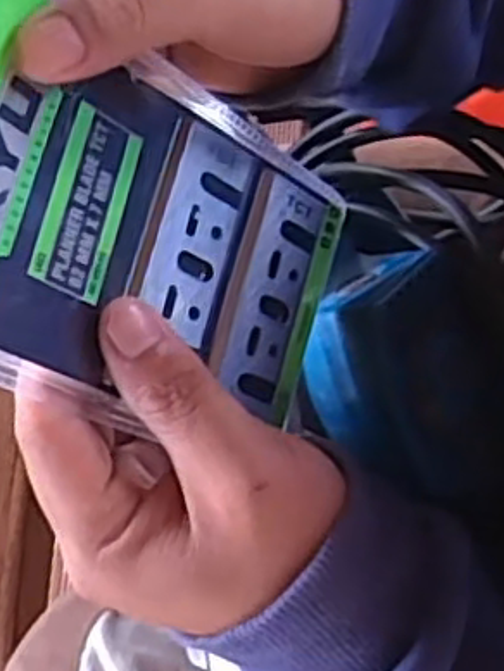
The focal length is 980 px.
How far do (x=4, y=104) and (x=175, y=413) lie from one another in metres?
0.090

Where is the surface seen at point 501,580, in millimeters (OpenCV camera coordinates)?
(83, 81, 329)

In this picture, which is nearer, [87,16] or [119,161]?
[87,16]

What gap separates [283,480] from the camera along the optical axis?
26.2 centimetres

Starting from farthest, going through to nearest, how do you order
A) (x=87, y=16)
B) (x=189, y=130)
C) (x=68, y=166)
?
(x=189, y=130) → (x=68, y=166) → (x=87, y=16)

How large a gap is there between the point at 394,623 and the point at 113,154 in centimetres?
15.2

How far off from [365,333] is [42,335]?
0.116 m

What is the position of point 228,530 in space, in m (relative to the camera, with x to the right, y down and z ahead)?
(-0.006, 0.051, 0.261)

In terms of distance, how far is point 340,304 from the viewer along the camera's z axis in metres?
0.335

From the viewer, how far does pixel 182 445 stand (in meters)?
0.261

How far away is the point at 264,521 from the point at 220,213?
9.4 cm

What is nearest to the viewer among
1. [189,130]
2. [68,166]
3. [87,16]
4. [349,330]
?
[87,16]

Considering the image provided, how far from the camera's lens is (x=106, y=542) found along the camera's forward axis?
0.264 metres

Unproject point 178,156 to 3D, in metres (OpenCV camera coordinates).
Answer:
(-0.022, -0.053, 0.286)

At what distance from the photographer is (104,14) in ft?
0.775

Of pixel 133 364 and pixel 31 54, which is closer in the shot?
pixel 31 54

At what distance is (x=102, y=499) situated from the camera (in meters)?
0.265

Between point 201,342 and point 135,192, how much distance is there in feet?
0.158

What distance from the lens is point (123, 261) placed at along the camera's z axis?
273 mm

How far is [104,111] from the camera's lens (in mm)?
270

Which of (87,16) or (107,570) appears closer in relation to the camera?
(87,16)

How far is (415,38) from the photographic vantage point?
0.976 ft

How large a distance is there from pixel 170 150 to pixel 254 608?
130mm
